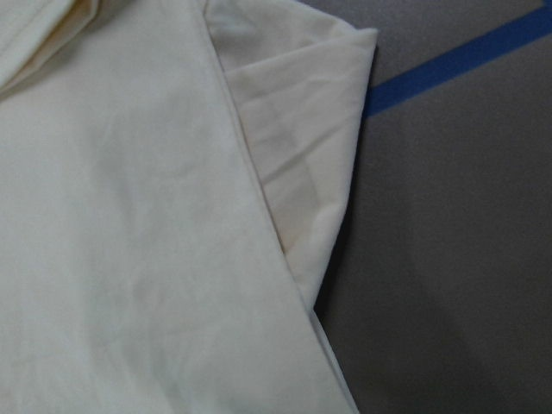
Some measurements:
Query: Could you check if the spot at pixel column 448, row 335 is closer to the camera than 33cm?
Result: yep
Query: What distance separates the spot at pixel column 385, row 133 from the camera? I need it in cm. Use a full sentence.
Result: Measured from the camera, the spot at pixel column 385, row 133 is 15.7cm away.
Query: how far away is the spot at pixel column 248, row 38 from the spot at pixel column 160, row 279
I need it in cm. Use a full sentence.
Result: The estimated distance from the spot at pixel column 248, row 38 to the spot at pixel column 160, row 279 is 11.1cm.
